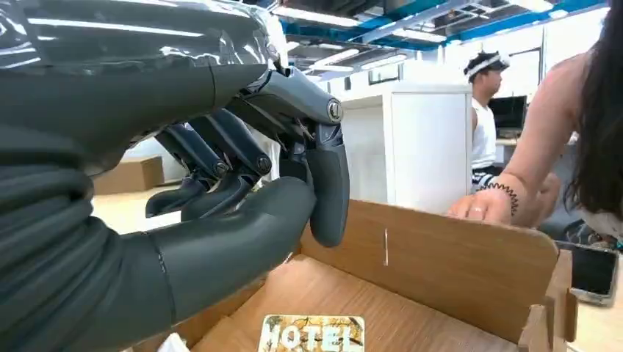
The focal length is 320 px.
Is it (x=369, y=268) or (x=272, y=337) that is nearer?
(x=272, y=337)

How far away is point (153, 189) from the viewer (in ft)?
4.155

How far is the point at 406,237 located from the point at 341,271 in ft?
0.246

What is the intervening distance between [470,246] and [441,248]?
1.7cm

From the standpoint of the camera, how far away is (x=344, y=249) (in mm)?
246

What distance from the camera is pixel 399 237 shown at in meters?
0.204

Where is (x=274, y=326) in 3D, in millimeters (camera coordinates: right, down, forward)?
(-22, 79, 166)

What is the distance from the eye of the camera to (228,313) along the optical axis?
24.5 cm

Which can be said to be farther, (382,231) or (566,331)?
(382,231)

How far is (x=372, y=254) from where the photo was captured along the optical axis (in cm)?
22.4

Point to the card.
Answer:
(311, 334)

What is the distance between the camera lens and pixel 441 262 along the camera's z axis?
0.602ft

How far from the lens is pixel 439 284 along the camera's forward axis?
0.613ft

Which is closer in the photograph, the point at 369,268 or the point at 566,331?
the point at 566,331

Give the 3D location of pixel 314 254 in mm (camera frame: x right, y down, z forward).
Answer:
(-2, 68, 279)

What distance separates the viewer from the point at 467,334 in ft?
0.563
